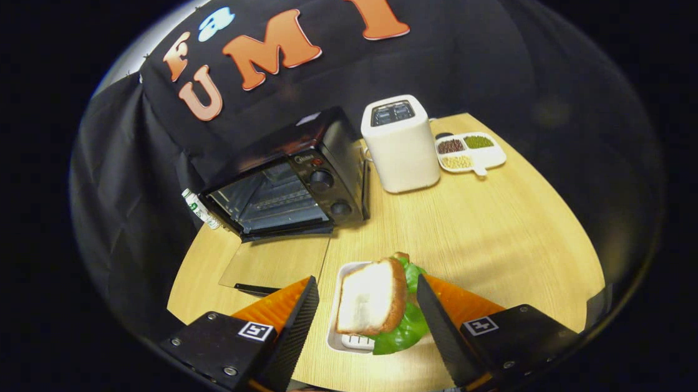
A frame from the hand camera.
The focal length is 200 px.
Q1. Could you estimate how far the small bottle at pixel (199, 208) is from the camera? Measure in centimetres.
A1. About 54 cm from the camera.

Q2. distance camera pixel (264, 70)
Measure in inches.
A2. It's about 21 in away.

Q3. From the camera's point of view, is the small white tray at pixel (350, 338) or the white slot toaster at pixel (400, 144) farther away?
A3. The white slot toaster, it's more distant.

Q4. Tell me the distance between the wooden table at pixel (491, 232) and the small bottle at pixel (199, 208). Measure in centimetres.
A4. That's roughly 77 cm.

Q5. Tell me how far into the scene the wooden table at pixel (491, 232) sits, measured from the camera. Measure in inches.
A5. I'd estimate 10 in.

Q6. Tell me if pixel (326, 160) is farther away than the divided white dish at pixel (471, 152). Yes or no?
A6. No

